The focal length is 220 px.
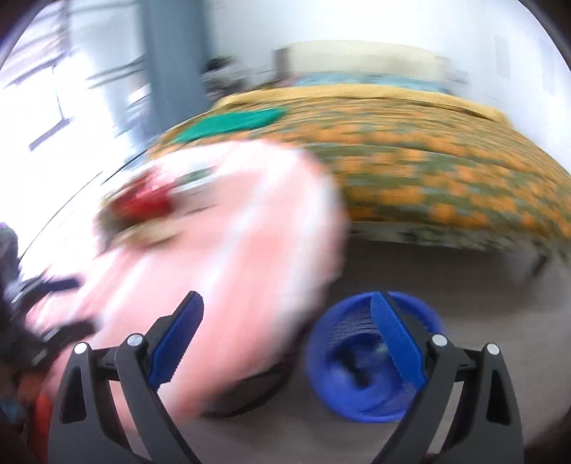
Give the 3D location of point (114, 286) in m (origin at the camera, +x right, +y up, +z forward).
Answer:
(-0.214, -0.062, 0.206)

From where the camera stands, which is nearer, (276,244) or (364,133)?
(276,244)

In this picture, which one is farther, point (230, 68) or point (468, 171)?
point (230, 68)

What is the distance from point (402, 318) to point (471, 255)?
935 millimetres

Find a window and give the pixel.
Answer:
[54, 89]

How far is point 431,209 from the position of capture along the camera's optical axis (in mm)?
400

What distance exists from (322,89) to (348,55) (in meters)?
1.143

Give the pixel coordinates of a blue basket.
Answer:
(371, 361)

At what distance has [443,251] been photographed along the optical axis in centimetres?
71.8

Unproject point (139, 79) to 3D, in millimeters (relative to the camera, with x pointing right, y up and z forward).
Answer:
(-1852, 1977, 1760)

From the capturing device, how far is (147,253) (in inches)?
9.64

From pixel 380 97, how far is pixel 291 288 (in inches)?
44.37

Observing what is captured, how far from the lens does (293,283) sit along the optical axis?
7.40 inches

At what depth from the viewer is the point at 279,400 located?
18.50 inches

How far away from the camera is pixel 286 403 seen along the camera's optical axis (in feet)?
1.513

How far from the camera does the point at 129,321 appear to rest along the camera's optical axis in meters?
0.169

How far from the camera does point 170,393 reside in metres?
0.120

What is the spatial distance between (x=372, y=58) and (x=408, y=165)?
194.5 centimetres

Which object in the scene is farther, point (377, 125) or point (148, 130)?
point (148, 130)
